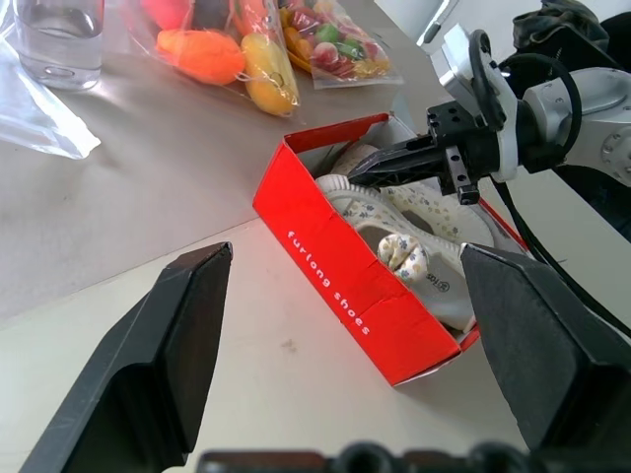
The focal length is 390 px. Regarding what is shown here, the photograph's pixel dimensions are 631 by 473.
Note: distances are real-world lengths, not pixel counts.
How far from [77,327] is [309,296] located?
6.23 inches

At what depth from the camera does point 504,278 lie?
0.273ft

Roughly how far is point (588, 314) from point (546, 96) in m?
0.258

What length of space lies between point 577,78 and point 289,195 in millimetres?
220

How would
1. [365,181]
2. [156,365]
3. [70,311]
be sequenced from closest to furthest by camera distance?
[156,365], [70,311], [365,181]

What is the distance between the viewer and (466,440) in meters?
0.289

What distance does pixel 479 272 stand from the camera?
9.7cm

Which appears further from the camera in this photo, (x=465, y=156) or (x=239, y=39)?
(x=239, y=39)

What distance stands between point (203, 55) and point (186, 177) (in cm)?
11.8

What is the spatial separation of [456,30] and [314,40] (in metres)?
0.243

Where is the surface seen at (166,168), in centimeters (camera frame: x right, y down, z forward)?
(-12.4, -5.7, 32.2)

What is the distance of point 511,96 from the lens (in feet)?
0.829

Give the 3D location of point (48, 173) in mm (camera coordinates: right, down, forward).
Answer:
(-190, -46, 274)

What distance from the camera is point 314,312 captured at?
0.302 meters

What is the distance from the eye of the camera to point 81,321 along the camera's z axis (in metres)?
0.232

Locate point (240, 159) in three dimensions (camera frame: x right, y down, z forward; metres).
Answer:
(-0.071, -0.074, 0.365)

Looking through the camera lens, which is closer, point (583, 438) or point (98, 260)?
point (583, 438)

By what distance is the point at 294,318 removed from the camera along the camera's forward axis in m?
0.292

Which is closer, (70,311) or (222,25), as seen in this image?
(70,311)

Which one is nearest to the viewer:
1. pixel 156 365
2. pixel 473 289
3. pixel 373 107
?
pixel 156 365

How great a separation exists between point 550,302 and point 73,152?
30.6 centimetres

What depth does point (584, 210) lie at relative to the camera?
0.631m

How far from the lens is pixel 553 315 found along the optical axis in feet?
0.220
